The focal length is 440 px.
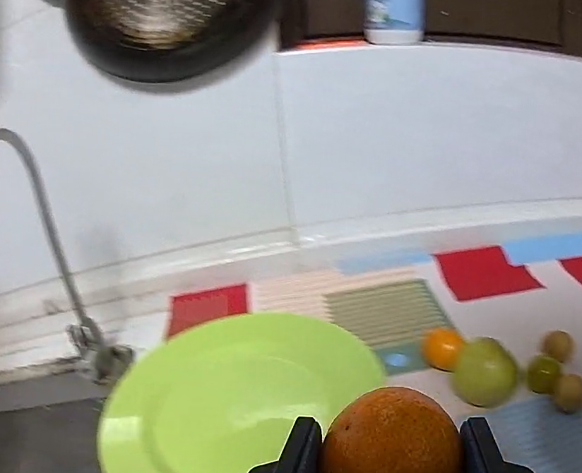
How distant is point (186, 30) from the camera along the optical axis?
0.351 metres

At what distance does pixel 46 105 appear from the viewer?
0.397 meters

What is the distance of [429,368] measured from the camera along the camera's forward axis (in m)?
0.320

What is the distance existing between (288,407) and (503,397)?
0.514 feet

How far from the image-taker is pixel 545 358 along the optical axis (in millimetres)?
273

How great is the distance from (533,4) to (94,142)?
1.778ft

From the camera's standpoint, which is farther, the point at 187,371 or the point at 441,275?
the point at 441,275

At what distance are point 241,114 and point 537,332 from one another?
353 millimetres

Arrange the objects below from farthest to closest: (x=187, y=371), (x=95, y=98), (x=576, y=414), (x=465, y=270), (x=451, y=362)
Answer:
(x=465, y=270) → (x=95, y=98) → (x=187, y=371) → (x=451, y=362) → (x=576, y=414)

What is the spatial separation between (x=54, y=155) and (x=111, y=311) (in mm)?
188

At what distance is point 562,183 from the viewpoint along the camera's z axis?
1.546 ft

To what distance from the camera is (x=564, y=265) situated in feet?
1.424

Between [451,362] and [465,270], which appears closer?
[451,362]

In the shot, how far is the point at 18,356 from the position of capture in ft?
1.469

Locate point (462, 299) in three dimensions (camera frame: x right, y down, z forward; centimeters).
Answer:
(17.1, 6.1, 40.5)

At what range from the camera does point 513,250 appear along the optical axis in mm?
462

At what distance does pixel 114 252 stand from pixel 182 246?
8.1 centimetres

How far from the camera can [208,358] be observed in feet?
1.189

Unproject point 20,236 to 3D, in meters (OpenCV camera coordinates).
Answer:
(-0.326, -0.016, 0.447)

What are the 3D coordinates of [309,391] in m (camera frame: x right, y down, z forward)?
(0.011, 0.116, 0.313)

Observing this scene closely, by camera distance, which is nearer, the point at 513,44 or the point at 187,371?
the point at 187,371

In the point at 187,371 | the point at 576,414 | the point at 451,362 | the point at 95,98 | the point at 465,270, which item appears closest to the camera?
the point at 576,414

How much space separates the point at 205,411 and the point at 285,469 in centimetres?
24.0
